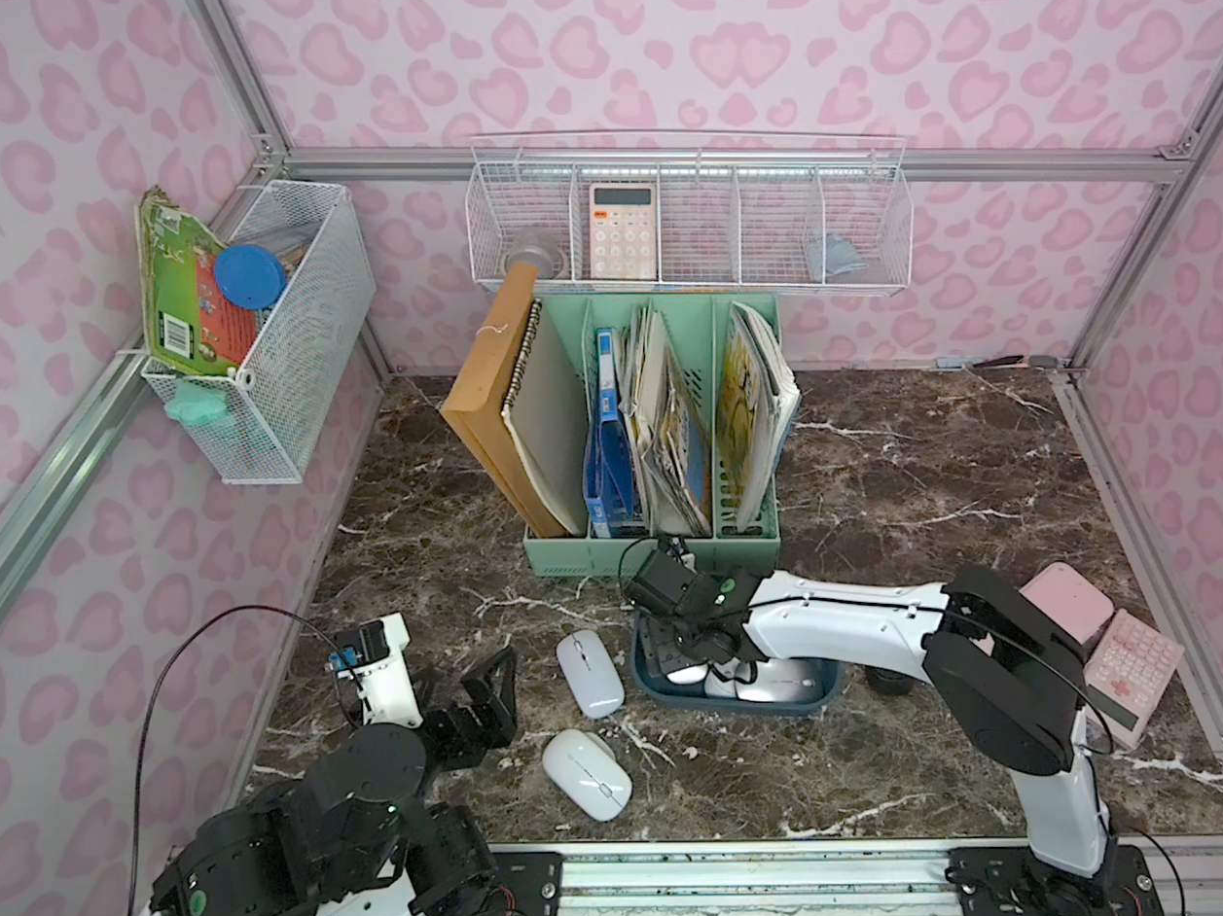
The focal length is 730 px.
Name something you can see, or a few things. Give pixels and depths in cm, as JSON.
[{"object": "white rounded mouse", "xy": [596, 686], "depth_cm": 87.7}, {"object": "flat white mouse", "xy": [583, 768], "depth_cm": 79.7}, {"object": "brown folder", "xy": [473, 407], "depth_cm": 73.7}, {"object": "grey spiral notebook", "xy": [547, 436], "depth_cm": 85.8}, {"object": "white mesh side basket", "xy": [269, 433], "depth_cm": 75.7}, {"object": "blue folder", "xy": [610, 477], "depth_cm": 95.2}]
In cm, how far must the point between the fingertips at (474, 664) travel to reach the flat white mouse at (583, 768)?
20.3
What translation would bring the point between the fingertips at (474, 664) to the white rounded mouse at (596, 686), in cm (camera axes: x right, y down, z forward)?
9.1, 8.7, 18.8
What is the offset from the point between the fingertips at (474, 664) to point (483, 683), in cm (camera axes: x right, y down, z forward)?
3.6, -1.6, -9.6
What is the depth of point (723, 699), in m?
0.859
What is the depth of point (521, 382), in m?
0.843
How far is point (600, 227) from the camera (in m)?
0.961
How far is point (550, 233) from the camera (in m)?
1.006
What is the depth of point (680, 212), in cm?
100.8
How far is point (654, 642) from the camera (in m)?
0.820
